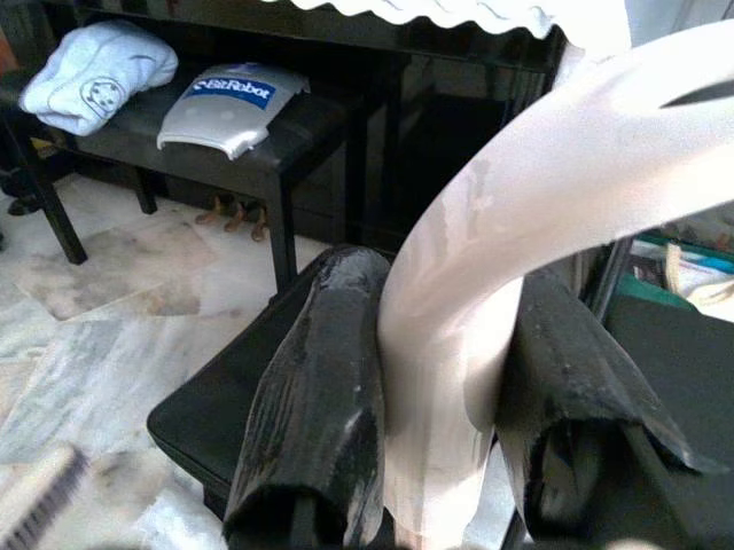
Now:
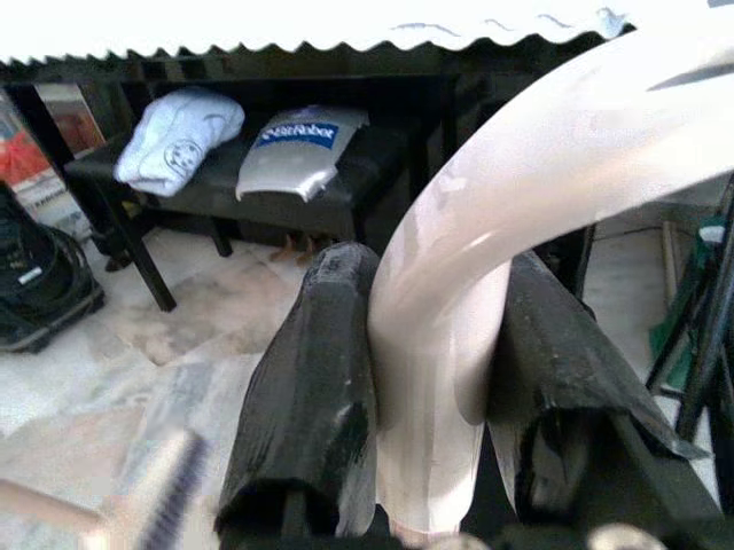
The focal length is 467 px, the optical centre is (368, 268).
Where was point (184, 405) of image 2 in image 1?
[83, 362]
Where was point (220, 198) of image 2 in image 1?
[144, 148]
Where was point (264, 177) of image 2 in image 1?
[189, 128]
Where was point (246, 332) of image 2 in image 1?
[161, 293]
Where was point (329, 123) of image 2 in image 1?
[266, 83]
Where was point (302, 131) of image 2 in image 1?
[236, 87]
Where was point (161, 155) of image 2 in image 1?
[76, 89]
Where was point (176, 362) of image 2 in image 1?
[79, 318]
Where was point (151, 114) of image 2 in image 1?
[71, 42]
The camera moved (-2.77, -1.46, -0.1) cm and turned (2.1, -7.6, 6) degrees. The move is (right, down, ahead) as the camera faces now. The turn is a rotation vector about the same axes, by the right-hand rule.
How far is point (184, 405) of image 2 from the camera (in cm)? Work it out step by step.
Match in image 1: (83, 362)
Lens distortion: small
Without the rotation = (83, 362) rotated by (-2.1, 7.6, -6) degrees = (171, 398)
Disparity in x = 171 - 184 = -13 px
Pixels from centre = 171 - 368 = -197 px
Depth = (focal length * move right - pixels from centre * move ahead) / disparity = (467 * (-2.77) - (-197) * (-0.1)) / (-13) = (-1293.59 - 19.7) / (-13) = -1313.29 / (-13) = 101.0 cm
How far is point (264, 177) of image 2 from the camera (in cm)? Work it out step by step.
Match in image 1: (189, 128)
Lens distortion: small
Without the rotation = (189, 128) rotated by (-2.1, 7.6, -6) degrees = (246, 167)
Disparity in x = 246 - 264 = -18 px
Pixels from centre = 246 - 368 = -122 px
Depth = (focal length * move right - pixels from centre * move ahead) / disparity = (467 * (-2.77) - (-122) * (-0.1)) / (-18) = (-1293.59 - 12.2) / (-18) = -1305.79 / (-18) = 72.5 cm
